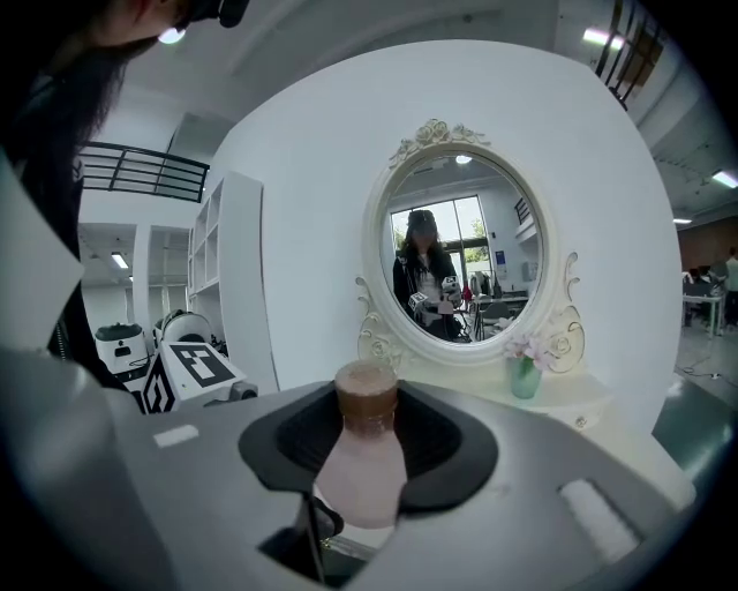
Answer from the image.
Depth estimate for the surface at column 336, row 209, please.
approx. 0.610 meters
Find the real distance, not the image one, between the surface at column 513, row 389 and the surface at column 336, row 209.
approx. 0.775 meters
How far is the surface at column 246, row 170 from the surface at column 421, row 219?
approx. 1.507 meters
